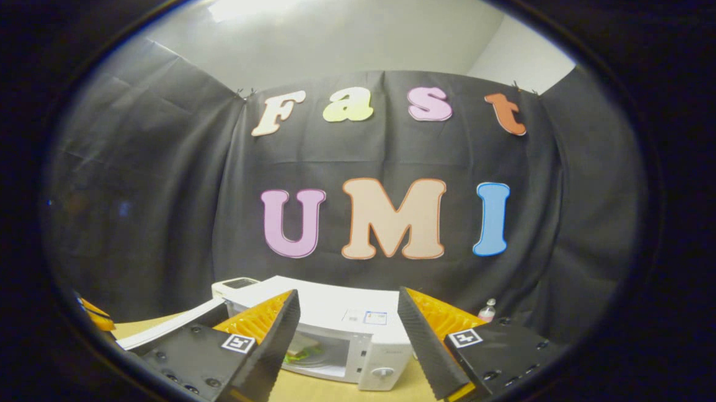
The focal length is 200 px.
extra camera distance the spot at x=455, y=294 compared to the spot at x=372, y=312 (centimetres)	22.5
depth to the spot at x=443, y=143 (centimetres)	65.1
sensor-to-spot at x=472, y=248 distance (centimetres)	58.7
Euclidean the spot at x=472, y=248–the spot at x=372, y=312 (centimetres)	44.8
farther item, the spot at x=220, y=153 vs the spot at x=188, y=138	spot at x=220, y=153
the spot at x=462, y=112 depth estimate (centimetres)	64.5
